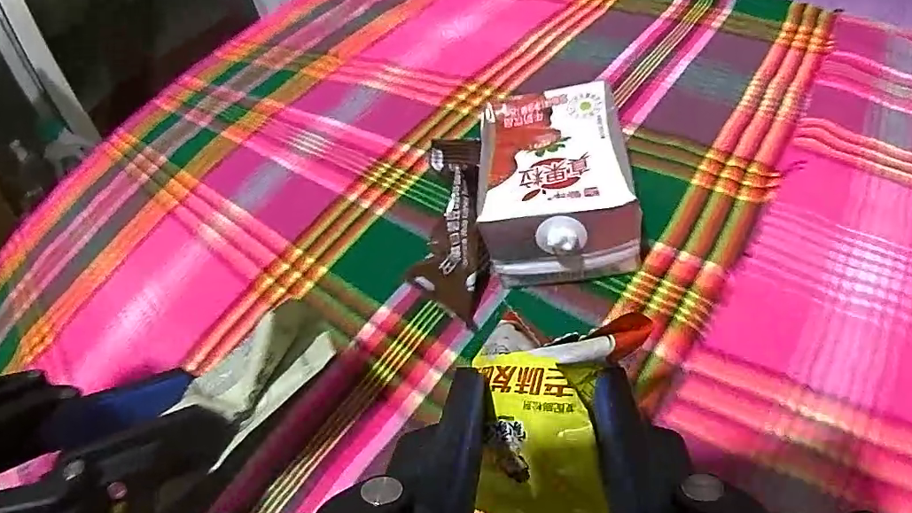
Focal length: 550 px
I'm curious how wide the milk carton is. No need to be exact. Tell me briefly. Edge to edge, the milk carton spans 49 mm.
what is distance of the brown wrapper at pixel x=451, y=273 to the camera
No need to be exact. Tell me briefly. The brown wrapper at pixel x=451, y=273 sits 187 mm from the camera.
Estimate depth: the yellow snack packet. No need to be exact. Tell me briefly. In this image, the depth of the yellow snack packet is roughly 114 mm.
